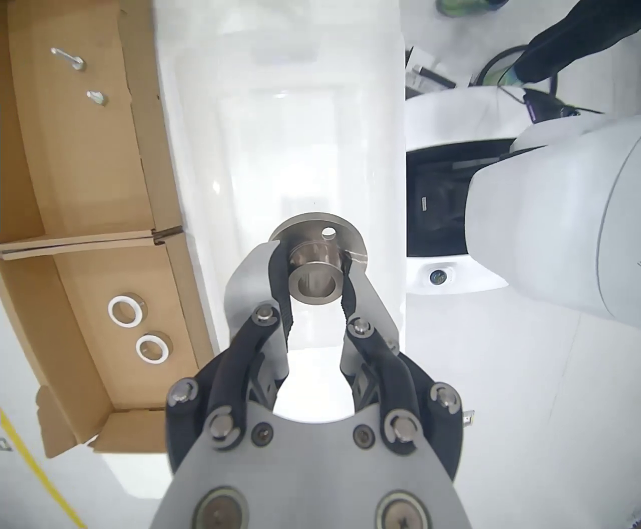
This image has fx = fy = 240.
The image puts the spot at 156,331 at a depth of 35.3 cm.
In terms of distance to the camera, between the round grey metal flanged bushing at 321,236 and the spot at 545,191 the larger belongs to the spot at 545,191.
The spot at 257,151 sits 29.2 cm from the camera.
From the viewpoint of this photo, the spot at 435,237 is 73.9 cm away.
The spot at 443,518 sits 4.4 cm from the camera.
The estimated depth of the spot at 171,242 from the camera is 27.4 cm.
